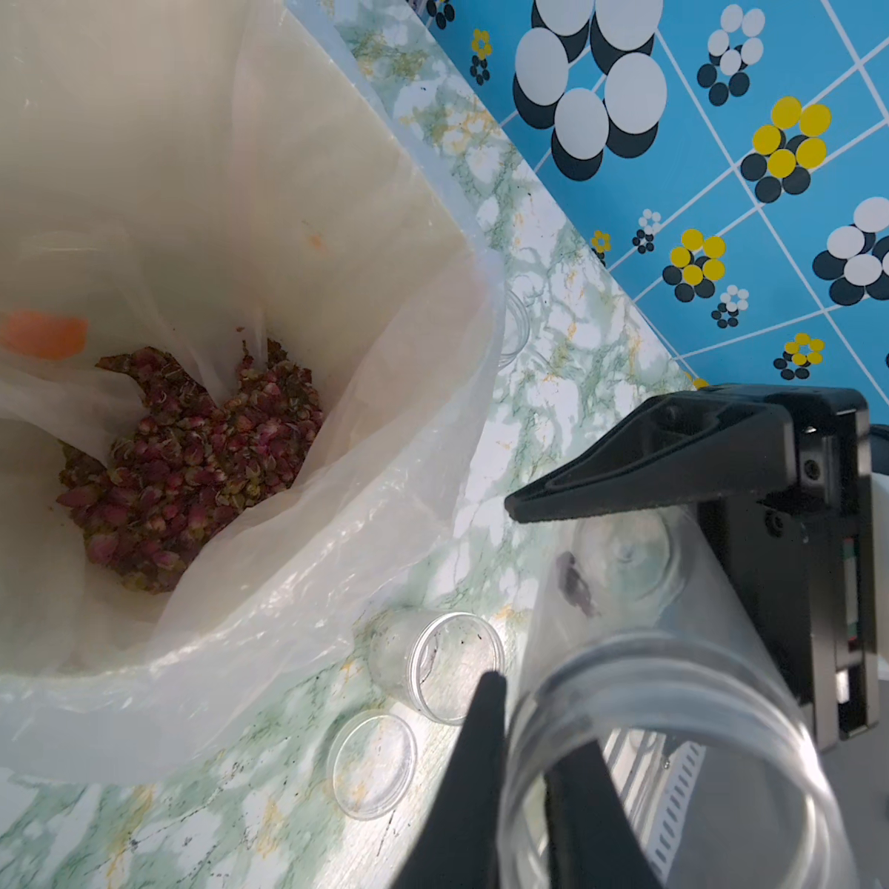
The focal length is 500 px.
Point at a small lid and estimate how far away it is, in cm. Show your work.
Pixel: (371, 751)
Endpoints: (329, 765), (415, 765)
Span in pixels = 415 - 329 = 86 px
Physical span ≈ 6.7 cm
Distance from the camera = focal length · physical span / span in pixels = 500 · 6.7 / 86 = 39.0 cm
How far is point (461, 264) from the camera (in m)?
0.228
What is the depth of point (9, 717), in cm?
12.0
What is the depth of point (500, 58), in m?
0.655
